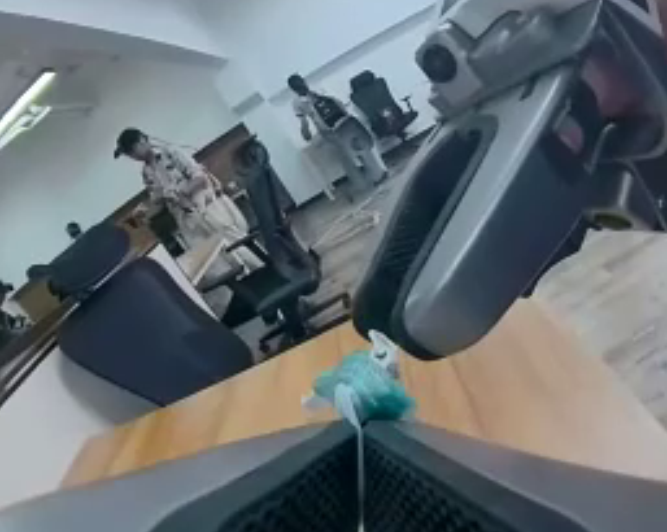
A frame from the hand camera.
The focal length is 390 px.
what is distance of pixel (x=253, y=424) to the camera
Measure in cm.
58.7 cm.
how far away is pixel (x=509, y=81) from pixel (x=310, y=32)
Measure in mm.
4582 mm.
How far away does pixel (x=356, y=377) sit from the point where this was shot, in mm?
124 mm.
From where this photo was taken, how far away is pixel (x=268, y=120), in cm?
436.5 cm.
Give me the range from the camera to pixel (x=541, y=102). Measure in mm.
104 mm.
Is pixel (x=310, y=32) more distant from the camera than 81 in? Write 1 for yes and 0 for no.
1
